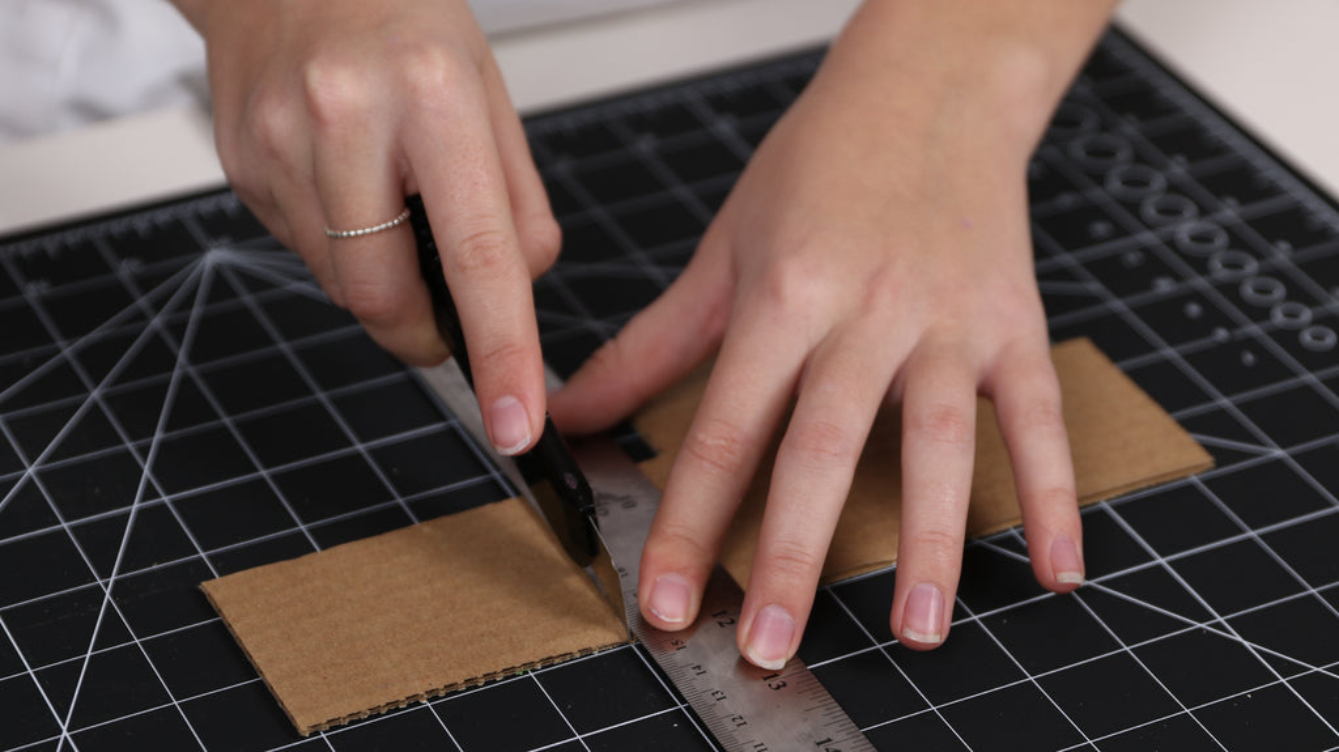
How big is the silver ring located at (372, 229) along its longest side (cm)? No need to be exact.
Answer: 2 centimeters
